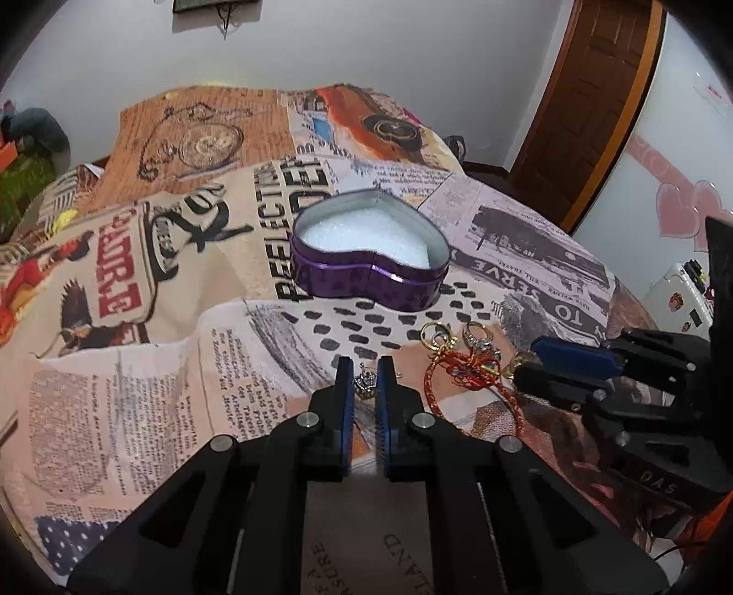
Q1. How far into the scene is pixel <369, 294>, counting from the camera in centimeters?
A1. 17.3

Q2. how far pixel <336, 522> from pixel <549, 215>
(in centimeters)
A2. 212.1

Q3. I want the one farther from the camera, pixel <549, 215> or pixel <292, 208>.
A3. pixel <549, 215>

